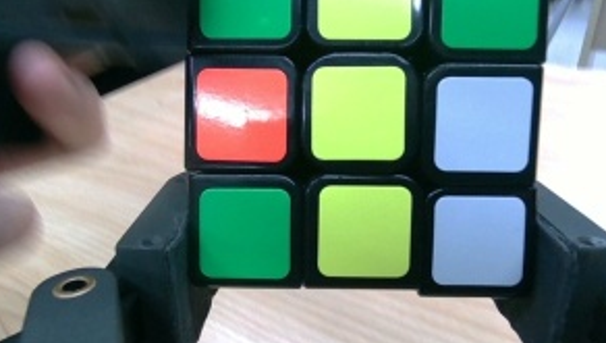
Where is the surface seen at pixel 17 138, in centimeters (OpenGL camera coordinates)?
(-8.0, 0.9, -12.7)

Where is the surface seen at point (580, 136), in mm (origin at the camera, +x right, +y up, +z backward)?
(207, 26, -332)

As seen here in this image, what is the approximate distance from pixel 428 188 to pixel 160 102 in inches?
16.66

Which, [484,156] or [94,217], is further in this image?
[94,217]

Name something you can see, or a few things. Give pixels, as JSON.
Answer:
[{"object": "cube", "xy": [368, 113]}]

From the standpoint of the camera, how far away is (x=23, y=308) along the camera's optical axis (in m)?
0.234

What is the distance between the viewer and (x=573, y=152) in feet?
1.027

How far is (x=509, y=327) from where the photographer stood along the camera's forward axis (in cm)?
19.8

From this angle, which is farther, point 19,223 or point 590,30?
point 590,30

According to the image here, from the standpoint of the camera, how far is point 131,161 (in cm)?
35.9

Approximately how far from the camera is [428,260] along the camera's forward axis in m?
0.073

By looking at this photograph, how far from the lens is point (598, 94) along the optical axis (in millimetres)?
390

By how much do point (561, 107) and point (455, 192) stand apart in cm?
36.5

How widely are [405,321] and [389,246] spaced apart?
14.9cm

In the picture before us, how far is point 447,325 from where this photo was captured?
20.3cm

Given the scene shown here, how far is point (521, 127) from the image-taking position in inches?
2.74

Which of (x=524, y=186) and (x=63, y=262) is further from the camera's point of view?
(x=63, y=262)
